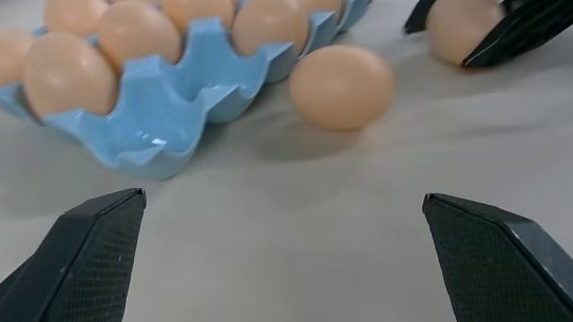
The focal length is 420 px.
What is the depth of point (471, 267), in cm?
8.1
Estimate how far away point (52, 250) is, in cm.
6.6
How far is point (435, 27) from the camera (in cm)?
24.1
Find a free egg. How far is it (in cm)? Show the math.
Position in the image: (340, 87)
Endpoints: (289, 87), (394, 87)
Span in the image = 394 - 289 = 105 px
Actual span ≈ 4.8 cm
Depth = focal length × actual span / span in the image = 420 × 4.8 / 105 = 19.2 cm
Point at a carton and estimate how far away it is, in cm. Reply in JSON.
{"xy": [168, 125], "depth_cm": 19.3}
